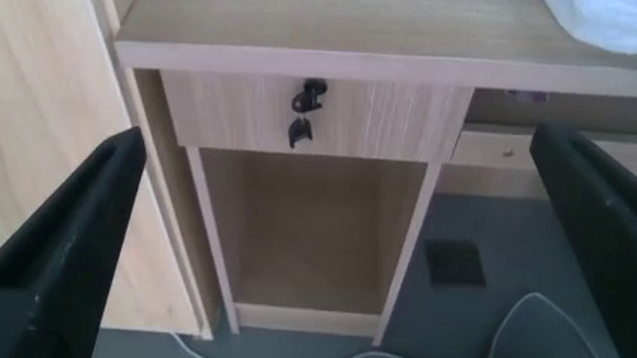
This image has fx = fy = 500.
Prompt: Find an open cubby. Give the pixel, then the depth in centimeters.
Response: [313, 237], 88.7 cm

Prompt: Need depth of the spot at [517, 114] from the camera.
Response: About 48.0 cm

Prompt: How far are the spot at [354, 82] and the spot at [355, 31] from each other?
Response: About 4.3 cm

